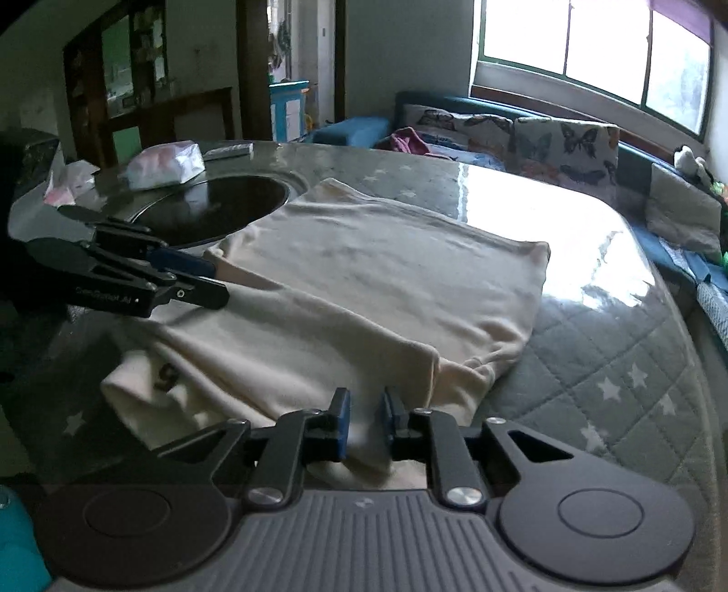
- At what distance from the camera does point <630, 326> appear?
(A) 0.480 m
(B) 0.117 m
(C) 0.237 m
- C
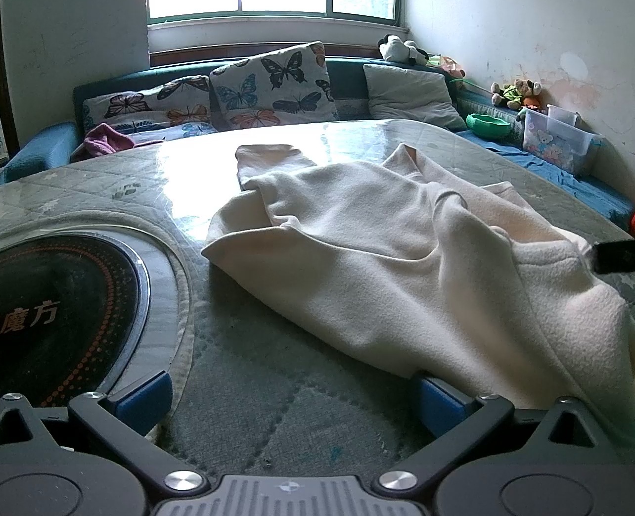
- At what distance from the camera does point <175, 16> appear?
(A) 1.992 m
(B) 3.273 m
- A
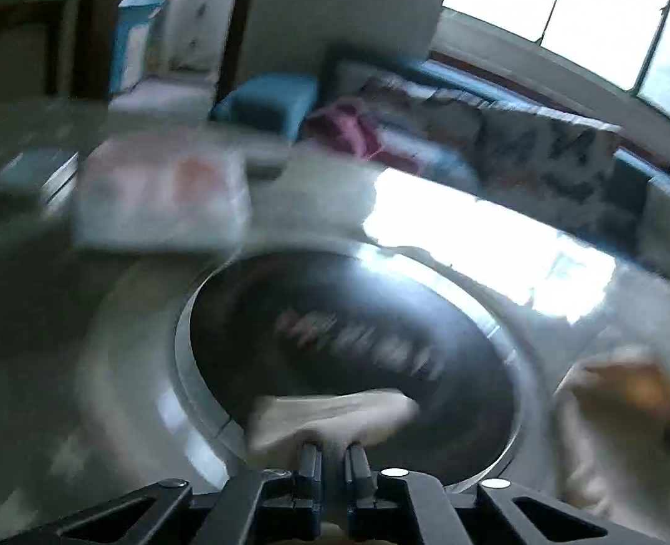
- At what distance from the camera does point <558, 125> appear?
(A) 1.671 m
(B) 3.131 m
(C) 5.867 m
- A
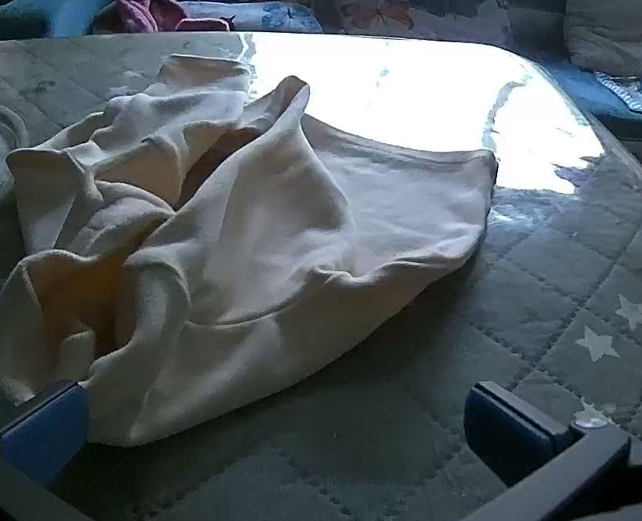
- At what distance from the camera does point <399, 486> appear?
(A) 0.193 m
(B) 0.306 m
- A
